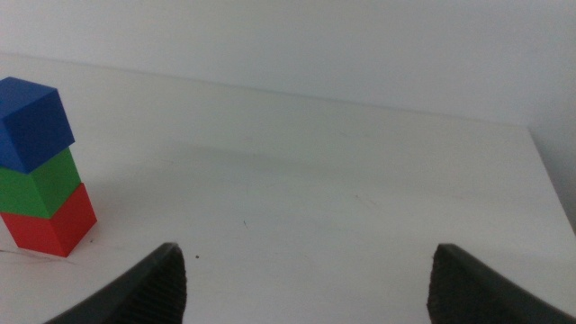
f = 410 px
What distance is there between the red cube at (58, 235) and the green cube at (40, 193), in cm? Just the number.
4.7
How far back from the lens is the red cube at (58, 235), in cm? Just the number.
36.2
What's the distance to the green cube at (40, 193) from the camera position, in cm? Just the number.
33.6
